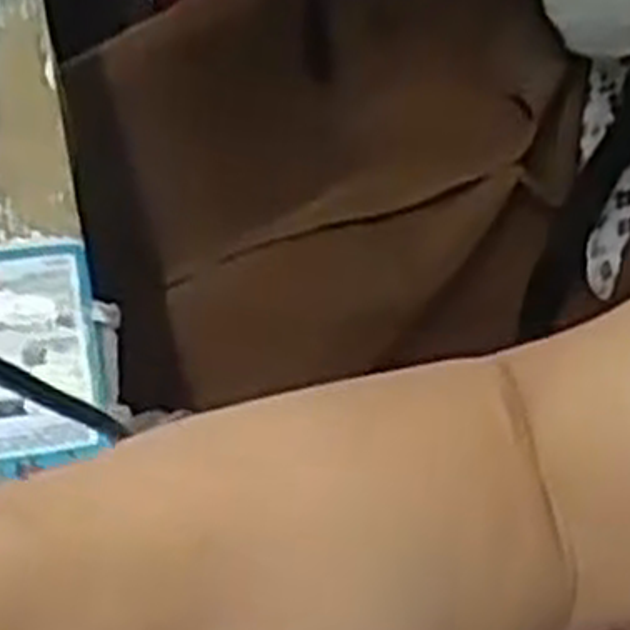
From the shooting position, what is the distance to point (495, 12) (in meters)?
0.79

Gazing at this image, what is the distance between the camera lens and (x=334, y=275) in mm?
833

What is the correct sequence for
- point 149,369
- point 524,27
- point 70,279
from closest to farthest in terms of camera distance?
point 70,279 < point 524,27 < point 149,369

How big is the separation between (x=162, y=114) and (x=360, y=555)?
0.68 metres

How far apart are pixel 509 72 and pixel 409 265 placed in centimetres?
12.3

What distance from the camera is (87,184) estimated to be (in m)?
0.95

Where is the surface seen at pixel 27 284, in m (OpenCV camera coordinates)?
(-0.115, -0.013, 0.533)

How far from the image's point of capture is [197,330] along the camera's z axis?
837 millimetres

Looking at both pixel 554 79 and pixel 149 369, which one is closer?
pixel 554 79

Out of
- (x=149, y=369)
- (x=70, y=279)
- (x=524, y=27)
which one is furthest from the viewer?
(x=149, y=369)

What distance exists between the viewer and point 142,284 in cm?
96.5

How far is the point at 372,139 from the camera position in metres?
0.88

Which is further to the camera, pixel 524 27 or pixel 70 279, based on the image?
pixel 524 27

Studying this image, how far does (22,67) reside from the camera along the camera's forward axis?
2.077 ft

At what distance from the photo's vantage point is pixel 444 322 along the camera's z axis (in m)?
0.85

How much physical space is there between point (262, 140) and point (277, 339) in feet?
0.51

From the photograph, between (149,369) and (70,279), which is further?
(149,369)

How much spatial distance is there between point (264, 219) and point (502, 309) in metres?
0.19

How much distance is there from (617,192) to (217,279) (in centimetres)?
24.5

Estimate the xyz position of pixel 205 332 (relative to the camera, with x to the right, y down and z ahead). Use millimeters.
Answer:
(-68, 11, 838)

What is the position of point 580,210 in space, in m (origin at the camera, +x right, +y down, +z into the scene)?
(0.155, -0.060, 0.821)

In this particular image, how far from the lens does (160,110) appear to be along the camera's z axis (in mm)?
929

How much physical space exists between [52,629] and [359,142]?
27.17 inches
